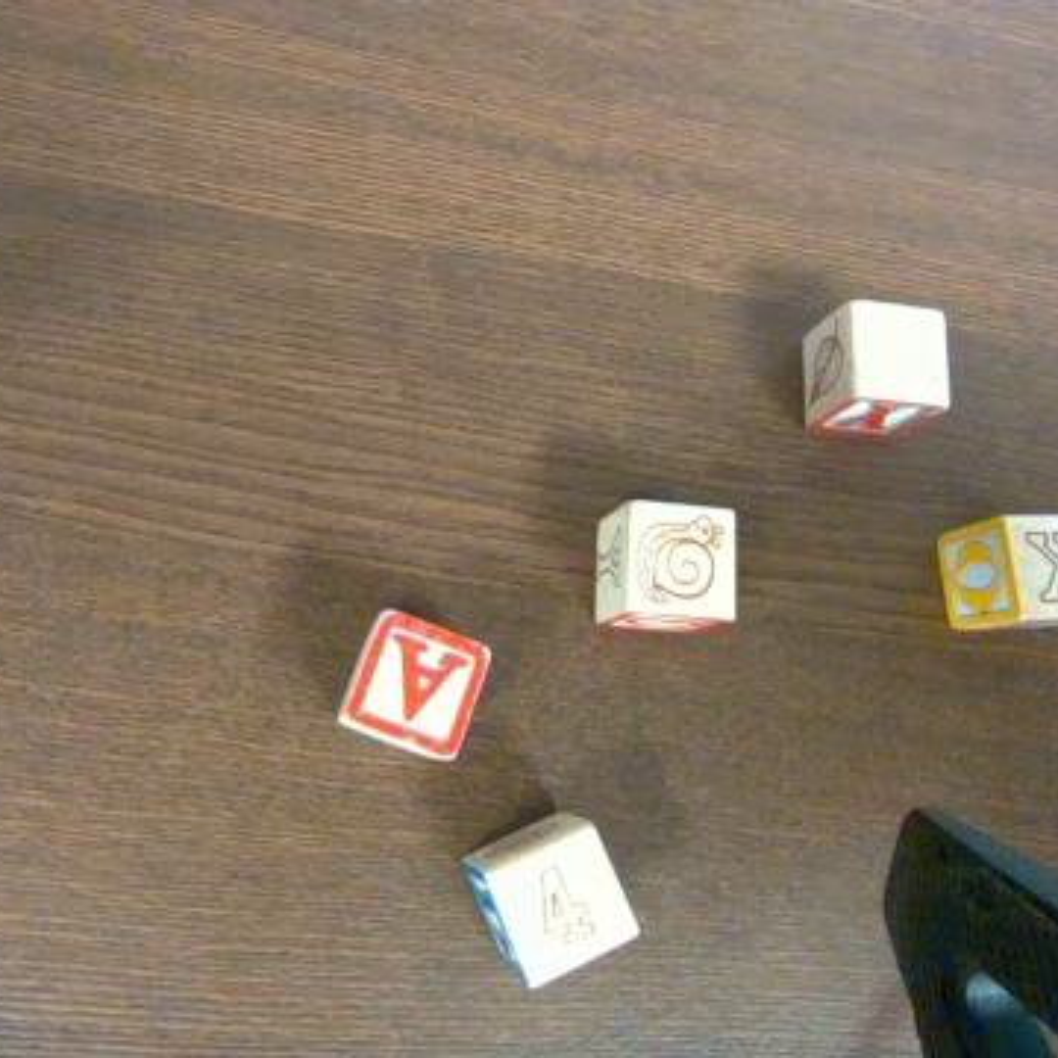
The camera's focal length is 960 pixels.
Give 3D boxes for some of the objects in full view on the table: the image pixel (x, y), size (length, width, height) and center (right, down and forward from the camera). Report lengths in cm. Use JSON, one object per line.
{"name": "wooden letter block", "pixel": [659, 565], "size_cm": [3.4, 3.2, 3.2], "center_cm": [3.5, 1.3, 27.8]}
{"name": "wooden letter block", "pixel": [871, 368], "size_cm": [3.5, 3.5, 3.3], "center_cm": [10.3, -4.7, 30.9]}

